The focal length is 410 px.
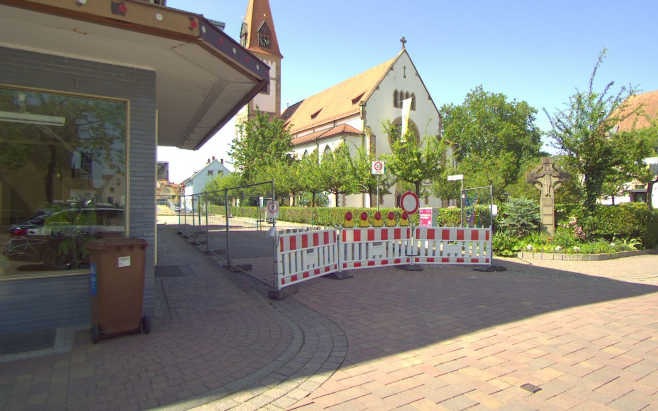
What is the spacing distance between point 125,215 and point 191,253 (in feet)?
22.9

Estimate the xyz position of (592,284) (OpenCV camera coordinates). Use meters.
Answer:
(5.14, 1.48, 8.00)

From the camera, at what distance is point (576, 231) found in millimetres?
13322

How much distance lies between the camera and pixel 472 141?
62.3 m

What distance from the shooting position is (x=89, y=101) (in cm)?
521

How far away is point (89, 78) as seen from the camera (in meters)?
4.97

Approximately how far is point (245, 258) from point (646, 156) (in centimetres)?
1358

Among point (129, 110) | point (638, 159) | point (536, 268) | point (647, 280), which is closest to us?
point (129, 110)

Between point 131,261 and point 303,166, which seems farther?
point 303,166

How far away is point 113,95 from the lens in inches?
200

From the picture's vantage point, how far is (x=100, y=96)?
499 cm

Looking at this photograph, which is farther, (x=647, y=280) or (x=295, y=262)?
(x=647, y=280)

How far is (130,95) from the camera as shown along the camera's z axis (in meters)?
5.14

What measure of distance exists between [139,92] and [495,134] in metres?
64.9

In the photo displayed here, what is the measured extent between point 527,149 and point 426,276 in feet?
195

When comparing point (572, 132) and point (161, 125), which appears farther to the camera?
point (572, 132)

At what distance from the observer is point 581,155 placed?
44.4ft

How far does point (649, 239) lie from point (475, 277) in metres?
8.79

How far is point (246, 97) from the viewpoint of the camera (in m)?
6.69

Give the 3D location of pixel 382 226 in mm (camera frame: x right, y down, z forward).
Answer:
(1270, 482, 9776)

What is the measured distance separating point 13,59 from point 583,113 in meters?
14.9

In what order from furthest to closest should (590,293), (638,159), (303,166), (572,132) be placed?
(303,166), (638,159), (572,132), (590,293)

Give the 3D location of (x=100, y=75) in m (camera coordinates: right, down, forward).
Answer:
(-2.83, -1.54, 5.03)
